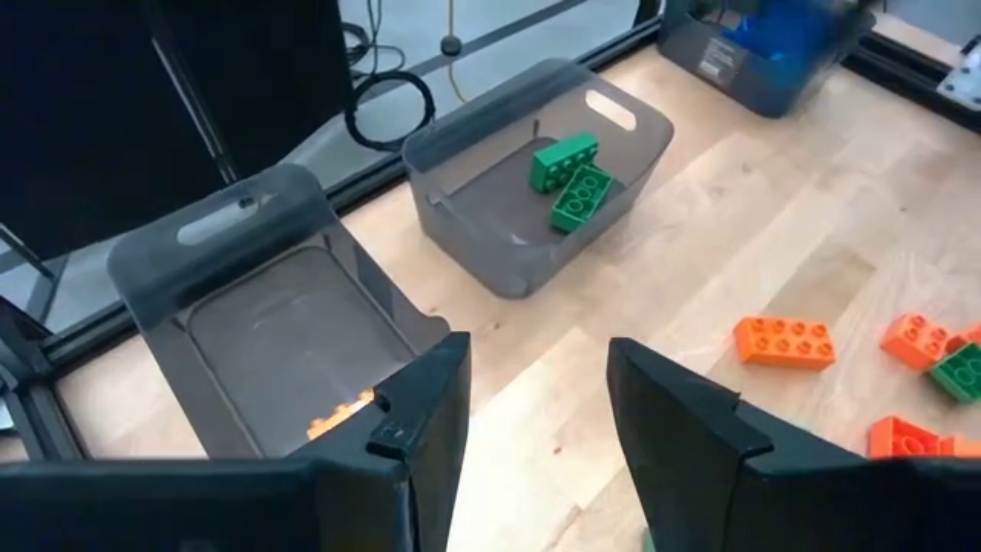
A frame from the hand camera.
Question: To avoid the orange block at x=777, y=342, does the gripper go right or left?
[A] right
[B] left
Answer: B

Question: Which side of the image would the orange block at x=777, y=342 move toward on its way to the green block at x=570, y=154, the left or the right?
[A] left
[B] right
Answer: A

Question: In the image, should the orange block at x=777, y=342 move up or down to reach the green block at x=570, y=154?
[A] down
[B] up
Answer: B

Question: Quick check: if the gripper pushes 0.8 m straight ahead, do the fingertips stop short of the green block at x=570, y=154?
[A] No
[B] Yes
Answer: A

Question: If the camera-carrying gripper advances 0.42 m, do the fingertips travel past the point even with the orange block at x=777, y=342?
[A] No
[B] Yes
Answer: B

